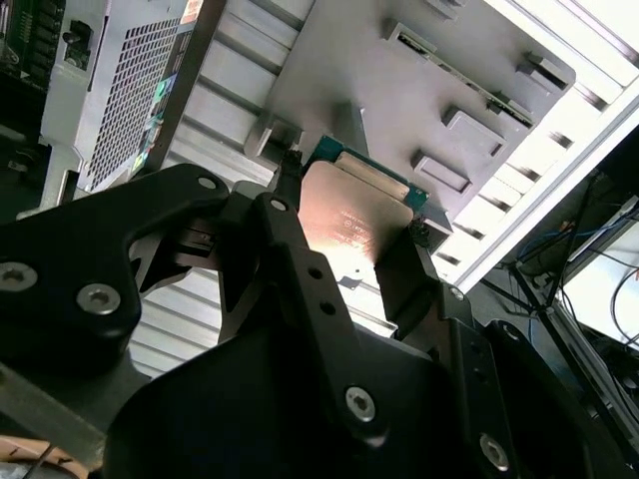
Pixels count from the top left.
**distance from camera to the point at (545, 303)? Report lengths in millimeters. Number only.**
1135

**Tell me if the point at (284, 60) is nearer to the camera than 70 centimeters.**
Yes.

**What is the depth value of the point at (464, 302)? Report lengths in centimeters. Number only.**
11.7

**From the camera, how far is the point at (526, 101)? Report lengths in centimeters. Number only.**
33.8

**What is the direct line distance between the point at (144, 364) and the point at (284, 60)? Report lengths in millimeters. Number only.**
447

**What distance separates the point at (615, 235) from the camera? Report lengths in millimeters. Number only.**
1247

